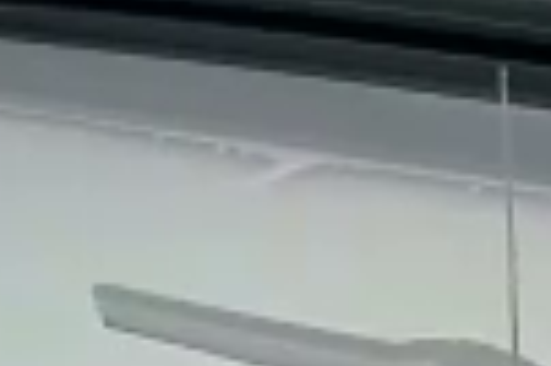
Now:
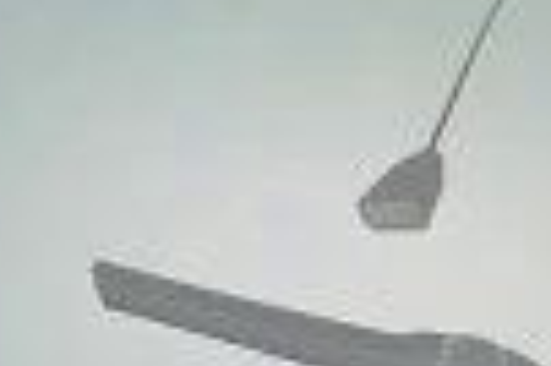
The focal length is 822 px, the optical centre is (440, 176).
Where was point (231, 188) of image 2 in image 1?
out of view
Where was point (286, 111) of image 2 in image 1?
out of view
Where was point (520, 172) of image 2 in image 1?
out of view
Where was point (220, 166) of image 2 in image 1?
out of view
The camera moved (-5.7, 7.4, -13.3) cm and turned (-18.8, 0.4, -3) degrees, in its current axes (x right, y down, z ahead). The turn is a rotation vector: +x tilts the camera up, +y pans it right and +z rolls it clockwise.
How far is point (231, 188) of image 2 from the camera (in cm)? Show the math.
Match in image 1: out of view, so can't triangulate
Depth by eye ≈ 31.3 cm
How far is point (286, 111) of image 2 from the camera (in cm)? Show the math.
Match in image 1: out of view, so can't triangulate
Depth by eye ≈ 34.8 cm
